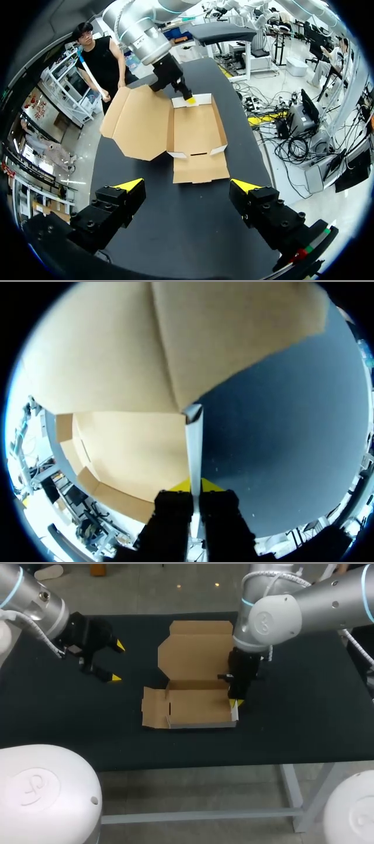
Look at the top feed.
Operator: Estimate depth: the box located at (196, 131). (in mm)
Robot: 376 millimetres
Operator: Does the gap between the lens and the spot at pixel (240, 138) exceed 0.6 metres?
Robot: nope
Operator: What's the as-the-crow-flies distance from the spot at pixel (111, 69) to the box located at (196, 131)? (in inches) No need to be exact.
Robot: 45 inches
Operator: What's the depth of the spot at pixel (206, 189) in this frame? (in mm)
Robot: 291 millimetres
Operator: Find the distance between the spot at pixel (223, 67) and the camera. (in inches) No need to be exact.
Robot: 69 inches
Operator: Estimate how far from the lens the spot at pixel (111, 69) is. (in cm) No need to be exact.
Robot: 91 centimetres
